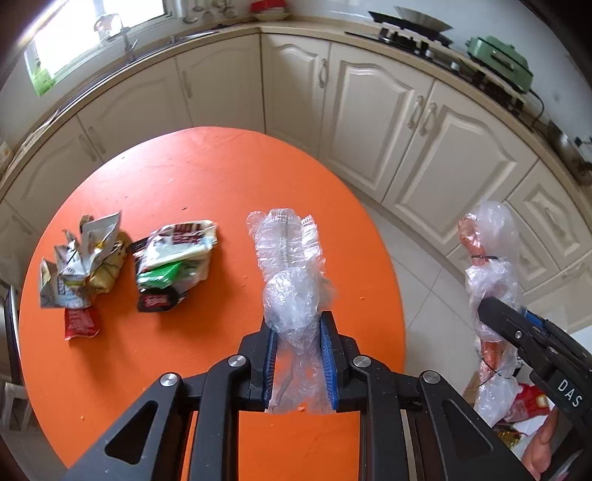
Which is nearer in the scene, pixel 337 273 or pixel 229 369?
pixel 229 369

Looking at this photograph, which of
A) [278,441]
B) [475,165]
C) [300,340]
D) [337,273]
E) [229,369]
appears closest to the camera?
[229,369]

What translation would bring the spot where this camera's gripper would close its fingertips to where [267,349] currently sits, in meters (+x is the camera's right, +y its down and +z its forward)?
(-0.010, -0.002, -0.051)

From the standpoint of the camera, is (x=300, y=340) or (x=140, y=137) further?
(x=140, y=137)

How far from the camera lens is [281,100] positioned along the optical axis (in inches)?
39.28

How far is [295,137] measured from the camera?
1.141m

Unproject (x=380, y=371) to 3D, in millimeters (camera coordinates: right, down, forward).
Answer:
(27, 36, 65)

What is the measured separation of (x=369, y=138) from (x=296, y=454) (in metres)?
0.988

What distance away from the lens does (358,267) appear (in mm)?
267

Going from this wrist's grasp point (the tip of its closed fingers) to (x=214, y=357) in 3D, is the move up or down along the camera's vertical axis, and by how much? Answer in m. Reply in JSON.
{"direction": "down", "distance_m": 0.065}

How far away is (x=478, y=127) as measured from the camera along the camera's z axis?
0.471 m

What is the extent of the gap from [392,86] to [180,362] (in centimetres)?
89.5

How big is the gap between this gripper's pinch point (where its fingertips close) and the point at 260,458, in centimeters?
17.0

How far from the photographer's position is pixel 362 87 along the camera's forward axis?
0.674 metres

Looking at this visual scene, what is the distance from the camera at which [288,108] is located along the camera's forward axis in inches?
39.67

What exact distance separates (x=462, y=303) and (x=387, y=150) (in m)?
0.802

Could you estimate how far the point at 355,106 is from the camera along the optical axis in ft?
2.501

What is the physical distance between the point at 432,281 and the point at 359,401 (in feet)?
3.700

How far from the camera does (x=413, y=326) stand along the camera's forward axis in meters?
0.903

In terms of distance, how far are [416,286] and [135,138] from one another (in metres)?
1.365

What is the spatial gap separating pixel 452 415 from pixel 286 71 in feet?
3.851

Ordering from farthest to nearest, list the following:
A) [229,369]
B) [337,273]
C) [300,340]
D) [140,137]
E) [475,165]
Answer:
[140,137] > [475,165] > [337,273] > [300,340] > [229,369]

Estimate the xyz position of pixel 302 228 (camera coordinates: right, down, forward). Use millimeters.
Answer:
(4, -16, 132)

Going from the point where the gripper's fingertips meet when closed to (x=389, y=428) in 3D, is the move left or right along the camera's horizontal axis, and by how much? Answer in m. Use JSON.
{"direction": "right", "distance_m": 0.023}

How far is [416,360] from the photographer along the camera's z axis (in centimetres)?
83.8

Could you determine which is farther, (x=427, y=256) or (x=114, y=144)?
(x=427, y=256)

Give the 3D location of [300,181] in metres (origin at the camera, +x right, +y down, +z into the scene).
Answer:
(0.006, -0.106, 0.321)
